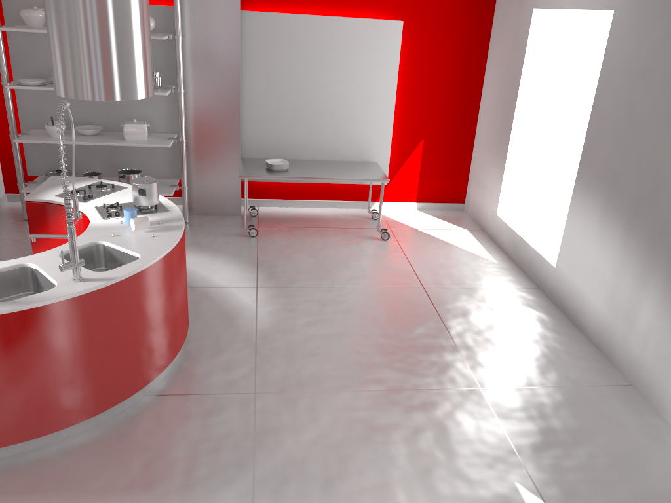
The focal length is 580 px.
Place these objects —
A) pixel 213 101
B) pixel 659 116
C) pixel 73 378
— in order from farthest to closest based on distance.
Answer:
pixel 213 101 → pixel 659 116 → pixel 73 378

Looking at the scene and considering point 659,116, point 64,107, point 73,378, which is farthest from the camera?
point 659,116

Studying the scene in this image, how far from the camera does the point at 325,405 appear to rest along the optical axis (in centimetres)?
364

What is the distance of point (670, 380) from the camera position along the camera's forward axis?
3.68m

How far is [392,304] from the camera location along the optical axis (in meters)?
4.94

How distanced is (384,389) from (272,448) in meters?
0.91

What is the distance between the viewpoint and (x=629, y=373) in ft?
13.4

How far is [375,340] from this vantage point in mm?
4383

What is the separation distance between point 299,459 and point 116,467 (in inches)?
38.0

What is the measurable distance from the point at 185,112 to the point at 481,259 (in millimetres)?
3481

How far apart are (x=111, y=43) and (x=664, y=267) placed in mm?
3795

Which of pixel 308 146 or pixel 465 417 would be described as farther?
pixel 308 146

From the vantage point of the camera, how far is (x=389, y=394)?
378 centimetres

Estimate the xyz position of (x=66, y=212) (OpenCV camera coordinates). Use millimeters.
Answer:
(-1354, -196, 2926)

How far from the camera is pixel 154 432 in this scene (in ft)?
10.9

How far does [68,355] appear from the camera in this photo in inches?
120

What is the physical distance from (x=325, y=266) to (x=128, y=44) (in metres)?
2.67

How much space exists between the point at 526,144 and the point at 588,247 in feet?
6.11

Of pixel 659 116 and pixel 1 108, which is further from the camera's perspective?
pixel 1 108

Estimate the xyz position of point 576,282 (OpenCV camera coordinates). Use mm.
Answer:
(1982, 256, 4770)

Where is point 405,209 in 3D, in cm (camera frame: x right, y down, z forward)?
(88, -53, 731)

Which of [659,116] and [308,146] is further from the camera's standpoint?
[308,146]

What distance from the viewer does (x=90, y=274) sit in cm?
317
